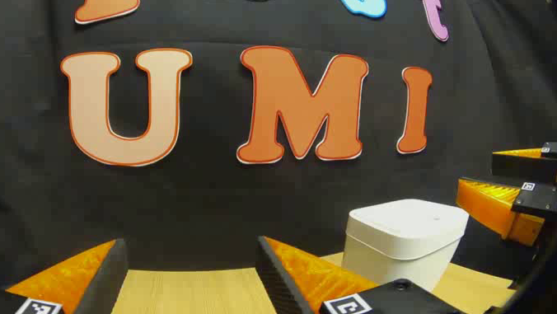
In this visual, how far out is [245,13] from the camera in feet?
1.865

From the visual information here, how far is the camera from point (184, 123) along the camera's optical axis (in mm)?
574

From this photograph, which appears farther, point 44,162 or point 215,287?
point 215,287

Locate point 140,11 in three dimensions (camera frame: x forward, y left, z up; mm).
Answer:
(478, 306, 403)

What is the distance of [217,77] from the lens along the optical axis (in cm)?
57.8

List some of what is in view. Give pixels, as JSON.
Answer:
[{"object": "white desktop bin", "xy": [404, 242]}]

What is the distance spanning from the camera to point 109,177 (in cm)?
53.7

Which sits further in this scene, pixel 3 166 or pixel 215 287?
pixel 215 287

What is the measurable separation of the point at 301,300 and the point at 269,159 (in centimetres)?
56.4

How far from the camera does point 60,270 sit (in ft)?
0.268

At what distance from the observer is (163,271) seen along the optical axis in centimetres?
65.9

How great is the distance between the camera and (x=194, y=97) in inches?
22.40

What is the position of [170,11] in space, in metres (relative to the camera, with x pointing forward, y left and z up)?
(0.506, 0.234, 0.399)

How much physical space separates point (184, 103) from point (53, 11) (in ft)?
1.543

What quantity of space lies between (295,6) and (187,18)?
0.964ft

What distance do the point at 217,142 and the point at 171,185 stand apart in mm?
163

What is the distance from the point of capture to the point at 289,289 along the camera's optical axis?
0.341ft
